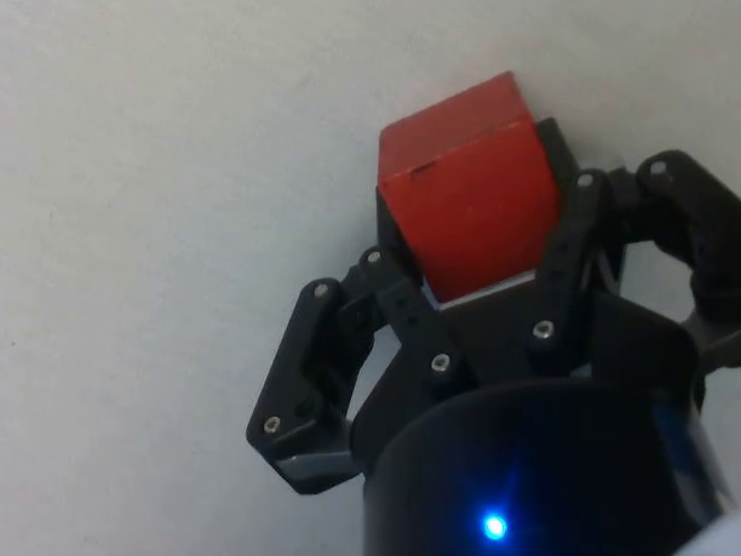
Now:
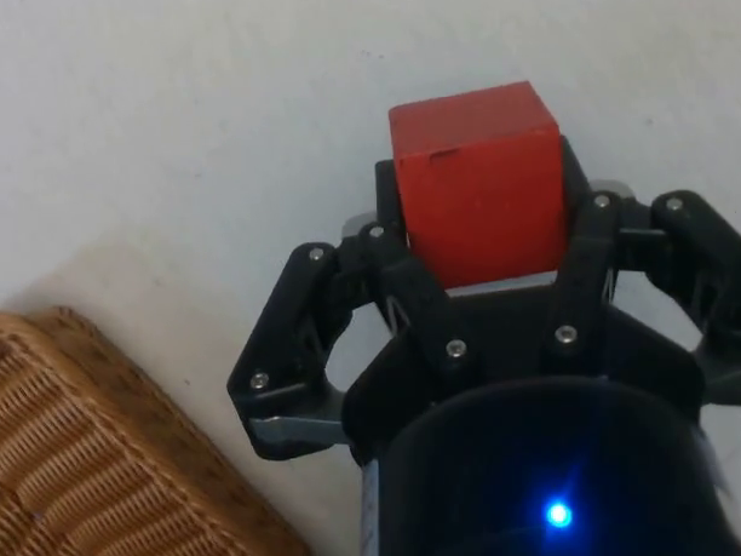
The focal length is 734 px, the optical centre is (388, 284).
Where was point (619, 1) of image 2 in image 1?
[235, 221]
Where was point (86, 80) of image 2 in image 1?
out of view
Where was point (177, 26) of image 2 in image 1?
out of view
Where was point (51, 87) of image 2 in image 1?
out of view
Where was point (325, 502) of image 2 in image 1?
out of view
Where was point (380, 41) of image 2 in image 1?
[3, 332]
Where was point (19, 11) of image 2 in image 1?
out of view
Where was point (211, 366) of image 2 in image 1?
out of view
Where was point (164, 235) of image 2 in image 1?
out of view
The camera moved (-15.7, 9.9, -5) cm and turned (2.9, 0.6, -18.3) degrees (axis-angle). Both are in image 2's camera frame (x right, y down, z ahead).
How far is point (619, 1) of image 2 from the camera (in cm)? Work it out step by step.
Same point in image 1: (235, 221)
Lens distortion: small
With the camera's turn undone = (235, 221) rotated by (-2.9, -0.6, 18.3) degrees = (249, 212)
Parallax in x = 249 - 619 = -370 px
Pixels from centre = 249 - 388 = -139 px
Depth = (focal length * move right - pixels from centre * move ahead) / parallax = (734 * (-15.7) - (-139) * (-5)) / (-370) = (-11523.8 - 695) / (-370) = -12218.8 / (-370) = 33.0 cm
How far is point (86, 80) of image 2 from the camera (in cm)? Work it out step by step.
Same point in image 1: out of view, so can't triangulate
Estimated depth ~ 37.6 cm
